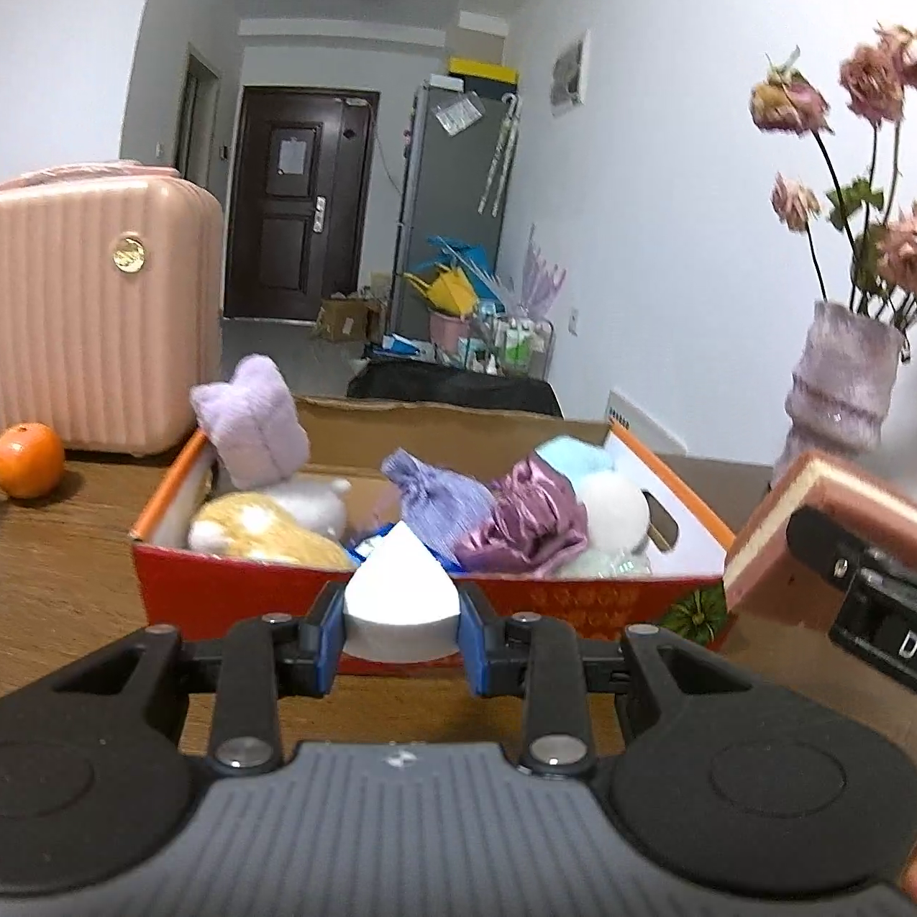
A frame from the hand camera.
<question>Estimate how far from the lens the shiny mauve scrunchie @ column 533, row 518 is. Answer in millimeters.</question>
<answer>266 millimeters</answer>
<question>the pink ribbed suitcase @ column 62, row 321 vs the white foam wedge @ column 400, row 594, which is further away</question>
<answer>The pink ribbed suitcase</answer>
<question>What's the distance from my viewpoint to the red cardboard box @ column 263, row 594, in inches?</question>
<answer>8.8 inches</answer>
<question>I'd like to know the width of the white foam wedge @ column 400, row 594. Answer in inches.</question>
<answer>1.2 inches</answer>
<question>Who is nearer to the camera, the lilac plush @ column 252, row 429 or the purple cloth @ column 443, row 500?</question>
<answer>The lilac plush</answer>
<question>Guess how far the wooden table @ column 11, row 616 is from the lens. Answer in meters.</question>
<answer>0.241 meters</answer>
